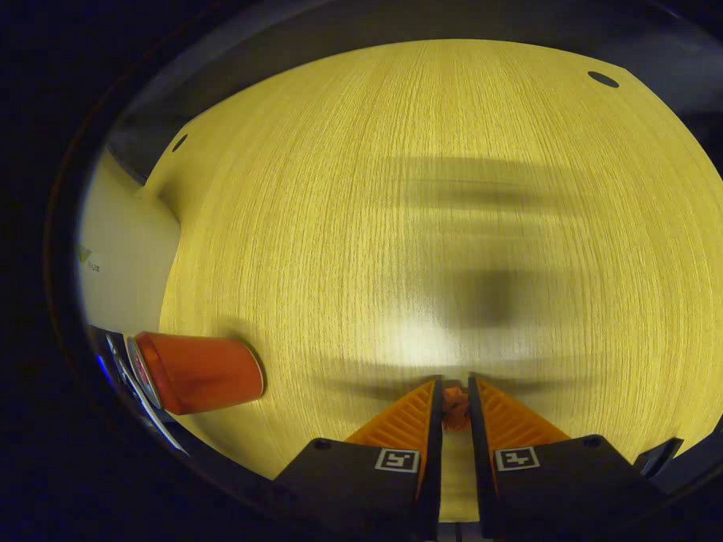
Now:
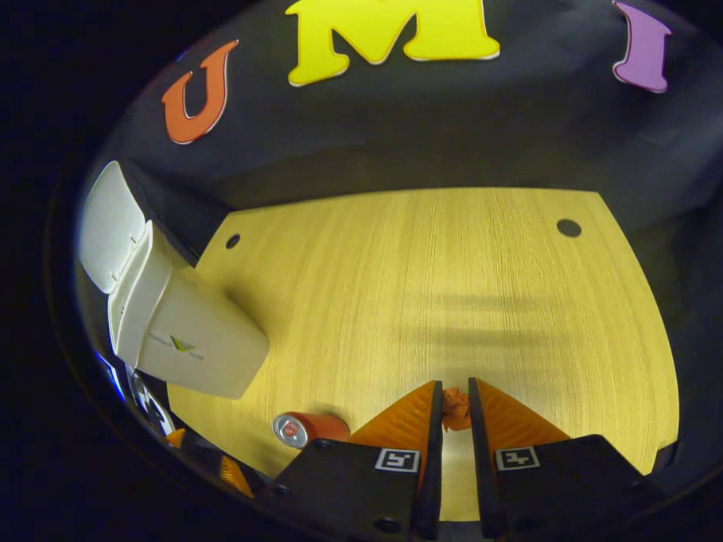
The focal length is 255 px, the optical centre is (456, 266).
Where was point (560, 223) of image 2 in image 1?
[592, 75]
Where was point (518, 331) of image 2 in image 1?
[570, 165]
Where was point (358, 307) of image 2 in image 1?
[300, 145]
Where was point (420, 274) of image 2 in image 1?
[402, 95]
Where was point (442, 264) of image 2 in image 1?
[437, 84]
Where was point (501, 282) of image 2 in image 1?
[530, 105]
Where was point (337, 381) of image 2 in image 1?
[251, 265]
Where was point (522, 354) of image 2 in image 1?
[584, 200]
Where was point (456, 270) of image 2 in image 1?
[459, 89]
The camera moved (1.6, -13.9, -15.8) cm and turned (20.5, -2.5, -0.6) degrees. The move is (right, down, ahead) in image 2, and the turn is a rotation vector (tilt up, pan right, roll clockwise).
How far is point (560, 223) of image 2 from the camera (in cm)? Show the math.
Same point in image 1: (592, 75)
Lens distortion: too large to triangulate
Estimated depth ≈ 51.0 cm
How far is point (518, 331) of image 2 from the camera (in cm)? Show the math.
Same point in image 1: (570, 165)
Lens distortion: too large to triangulate
Estimated depth ≈ 36.7 cm
